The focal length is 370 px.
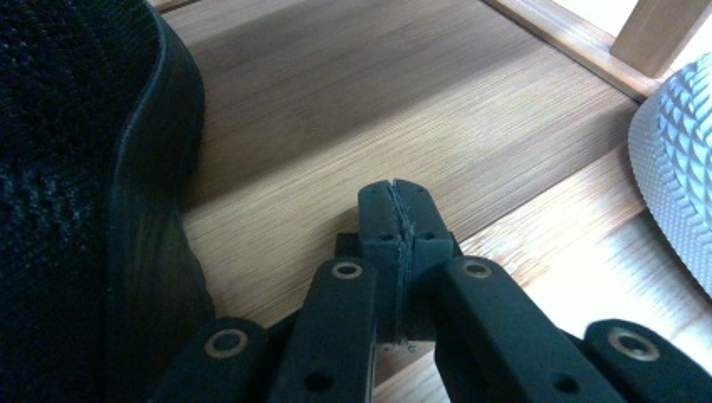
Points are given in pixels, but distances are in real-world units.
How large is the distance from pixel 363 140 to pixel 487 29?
84 millimetres

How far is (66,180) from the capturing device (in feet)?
0.225

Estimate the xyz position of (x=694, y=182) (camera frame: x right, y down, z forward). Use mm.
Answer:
(84, -5, 90)

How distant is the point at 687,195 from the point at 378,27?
0.446ft

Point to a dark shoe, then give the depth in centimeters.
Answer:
(76, 193), 6.9 centimeters

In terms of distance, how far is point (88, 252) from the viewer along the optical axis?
0.220 feet

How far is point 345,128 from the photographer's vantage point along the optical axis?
14.2 cm

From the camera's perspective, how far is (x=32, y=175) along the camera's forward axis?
62 mm

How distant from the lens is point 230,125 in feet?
0.486

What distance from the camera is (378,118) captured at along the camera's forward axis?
143mm

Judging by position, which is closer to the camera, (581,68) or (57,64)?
(57,64)

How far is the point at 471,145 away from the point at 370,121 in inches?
1.54

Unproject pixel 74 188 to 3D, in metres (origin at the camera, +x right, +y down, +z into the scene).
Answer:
(-0.054, -0.002, 0.069)

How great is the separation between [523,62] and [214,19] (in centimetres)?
15.2

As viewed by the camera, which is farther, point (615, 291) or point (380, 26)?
point (380, 26)

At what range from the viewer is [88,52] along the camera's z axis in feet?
0.313

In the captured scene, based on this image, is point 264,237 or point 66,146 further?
point 264,237

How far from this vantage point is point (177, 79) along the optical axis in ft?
0.457
